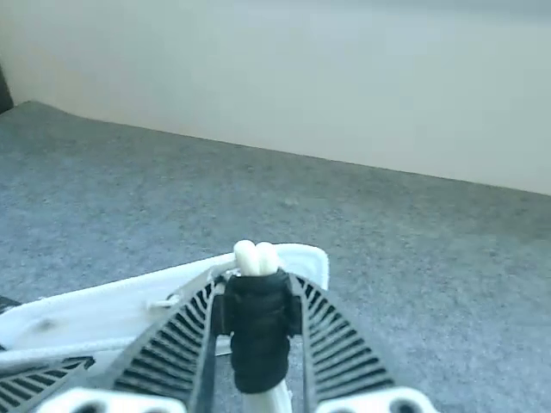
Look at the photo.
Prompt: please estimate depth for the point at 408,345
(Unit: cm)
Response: About 31.8 cm.

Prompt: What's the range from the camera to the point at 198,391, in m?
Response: About 0.081 m.

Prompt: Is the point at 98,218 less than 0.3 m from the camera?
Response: Nope.

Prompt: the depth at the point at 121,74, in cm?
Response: About 61.6 cm.

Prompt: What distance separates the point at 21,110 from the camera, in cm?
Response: About 72.1 cm.

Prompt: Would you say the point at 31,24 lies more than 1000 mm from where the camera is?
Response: Nope.

